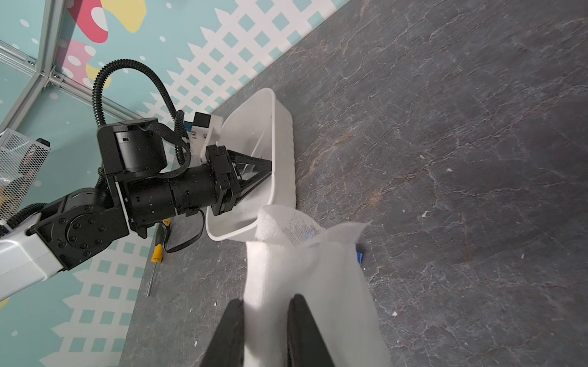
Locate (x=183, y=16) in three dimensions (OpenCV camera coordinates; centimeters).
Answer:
(-25.9, -36.5, 55.1)

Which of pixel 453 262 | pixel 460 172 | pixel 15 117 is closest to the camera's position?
pixel 453 262

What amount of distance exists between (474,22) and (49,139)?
96.1cm

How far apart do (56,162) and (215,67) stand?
518 millimetres

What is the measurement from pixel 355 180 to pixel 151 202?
0.262 meters

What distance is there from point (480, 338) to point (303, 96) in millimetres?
389

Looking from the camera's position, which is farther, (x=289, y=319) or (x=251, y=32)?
(x=251, y=32)

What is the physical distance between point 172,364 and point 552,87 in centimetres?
62.7

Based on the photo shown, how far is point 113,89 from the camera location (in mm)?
730

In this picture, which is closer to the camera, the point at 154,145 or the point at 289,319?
the point at 289,319

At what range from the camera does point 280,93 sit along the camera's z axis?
530mm

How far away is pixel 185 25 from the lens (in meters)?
0.569

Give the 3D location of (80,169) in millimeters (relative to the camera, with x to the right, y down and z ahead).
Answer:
(-640, -39, 679)

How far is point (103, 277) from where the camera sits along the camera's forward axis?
671mm

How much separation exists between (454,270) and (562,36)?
0.218m

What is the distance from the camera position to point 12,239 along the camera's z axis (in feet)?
0.731

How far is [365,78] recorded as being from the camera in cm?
38.9

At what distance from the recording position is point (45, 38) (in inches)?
21.28

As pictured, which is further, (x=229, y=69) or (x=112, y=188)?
(x=229, y=69)

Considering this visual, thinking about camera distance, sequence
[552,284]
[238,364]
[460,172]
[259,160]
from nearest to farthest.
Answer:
[238,364] → [552,284] → [460,172] → [259,160]

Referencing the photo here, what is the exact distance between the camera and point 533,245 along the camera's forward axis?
0.722 ft

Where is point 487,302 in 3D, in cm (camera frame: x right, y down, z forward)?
(15.1, 8.7, 22.4)

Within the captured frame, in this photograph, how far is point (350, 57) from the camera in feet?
1.402
